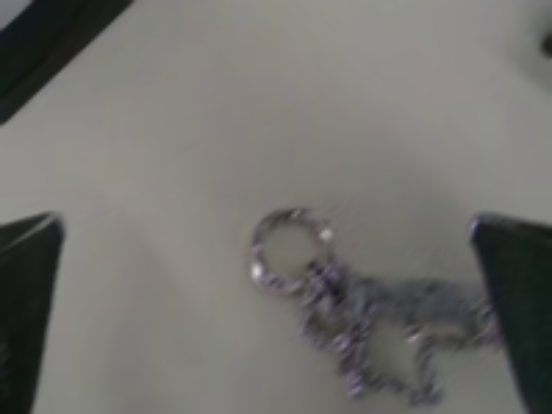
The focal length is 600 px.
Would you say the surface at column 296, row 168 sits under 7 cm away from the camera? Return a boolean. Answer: False
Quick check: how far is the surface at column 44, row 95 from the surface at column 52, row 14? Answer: It comes to 2.3 cm.
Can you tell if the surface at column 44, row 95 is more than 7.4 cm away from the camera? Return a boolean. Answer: True
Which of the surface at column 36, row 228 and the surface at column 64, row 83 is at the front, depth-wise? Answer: That's the surface at column 36, row 228.
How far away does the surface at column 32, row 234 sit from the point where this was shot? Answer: It's roughly 8.5 cm from the lens.
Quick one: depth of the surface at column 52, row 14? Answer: I'd estimate 14.6 cm.
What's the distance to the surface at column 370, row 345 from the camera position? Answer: It's 13.6 cm away.
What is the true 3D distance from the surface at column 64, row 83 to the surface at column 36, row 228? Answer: Somewhere around 8.2 cm.
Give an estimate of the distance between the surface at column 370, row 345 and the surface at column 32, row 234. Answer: Around 8.0 cm.
